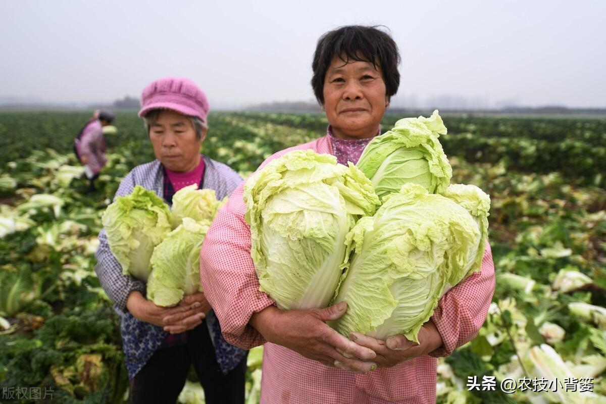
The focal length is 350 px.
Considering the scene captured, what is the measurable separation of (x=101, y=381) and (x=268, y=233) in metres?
2.65

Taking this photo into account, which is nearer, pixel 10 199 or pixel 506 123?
pixel 10 199

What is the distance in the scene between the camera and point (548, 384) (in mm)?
3014

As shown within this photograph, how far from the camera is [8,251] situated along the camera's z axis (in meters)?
5.11

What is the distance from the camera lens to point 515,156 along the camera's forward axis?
49.6 feet

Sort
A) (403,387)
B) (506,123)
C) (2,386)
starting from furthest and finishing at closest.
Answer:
(506,123), (2,386), (403,387)

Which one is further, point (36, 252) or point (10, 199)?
point (10, 199)

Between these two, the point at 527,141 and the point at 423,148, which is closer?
the point at 423,148

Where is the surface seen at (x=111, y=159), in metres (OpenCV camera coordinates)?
(-7.37, -1.63, 13.65)

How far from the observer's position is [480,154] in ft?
55.6

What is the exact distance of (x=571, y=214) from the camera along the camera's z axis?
315 inches

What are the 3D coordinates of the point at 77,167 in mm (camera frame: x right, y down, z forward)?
(-7745, -1168, 12125)

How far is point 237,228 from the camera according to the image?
4.96 feet

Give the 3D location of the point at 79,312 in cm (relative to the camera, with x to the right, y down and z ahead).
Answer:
(-250, 124, 394)

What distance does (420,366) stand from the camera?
178 centimetres

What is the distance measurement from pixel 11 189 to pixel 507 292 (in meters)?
11.0

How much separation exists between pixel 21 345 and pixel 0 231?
3.62 m

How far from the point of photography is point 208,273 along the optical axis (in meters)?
1.52

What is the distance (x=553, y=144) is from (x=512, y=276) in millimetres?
12053

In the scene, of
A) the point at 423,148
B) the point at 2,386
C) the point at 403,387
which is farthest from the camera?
the point at 2,386

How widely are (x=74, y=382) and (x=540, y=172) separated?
53.7 ft

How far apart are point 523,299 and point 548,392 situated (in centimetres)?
140

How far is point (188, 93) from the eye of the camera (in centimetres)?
238
